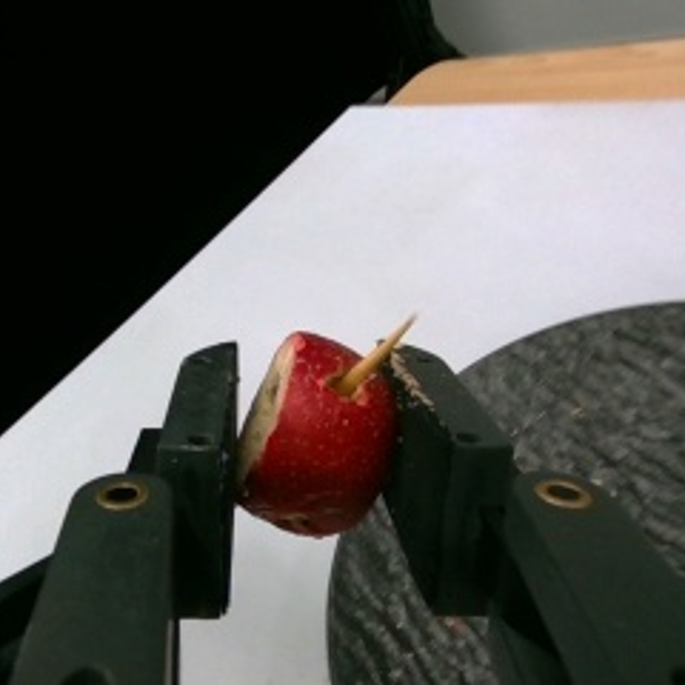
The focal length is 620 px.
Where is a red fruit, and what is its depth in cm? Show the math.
Position in the image: (318, 435)
Opposite edges: (250, 405), (388, 474)
Size in the image = √((388 - 250)² + (474 - 405)²) = 154 px
True size ≈ 2.1 cm
Depth = focal length · true size / size in the image = 620 · 2.1 / 154 = 8.5 cm
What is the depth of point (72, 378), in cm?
48.5
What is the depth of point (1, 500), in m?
0.424
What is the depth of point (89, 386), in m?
0.463
